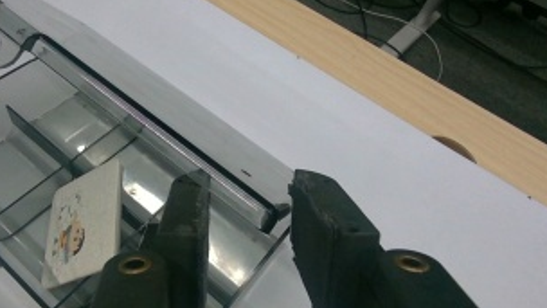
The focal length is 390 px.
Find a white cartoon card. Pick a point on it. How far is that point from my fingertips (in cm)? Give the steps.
Where the fingertips would meet: pixel (247, 202), depth ≈ 11.2 cm
White cartoon card: pixel (87, 208), depth ≈ 19.9 cm
Forward = object depth - fingertip depth = 19.9 - 11.2 = 8.7 cm
Right of the fingertips ≈ -7.5 cm
Down from the fingertips ≈ 0.8 cm
Distance = √(forward² + right² + down²) = √(8.7² + (-7.5)² + 0.8²) = 11.5 cm
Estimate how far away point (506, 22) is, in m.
1.588
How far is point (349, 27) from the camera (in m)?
1.437
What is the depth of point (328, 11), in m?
1.475
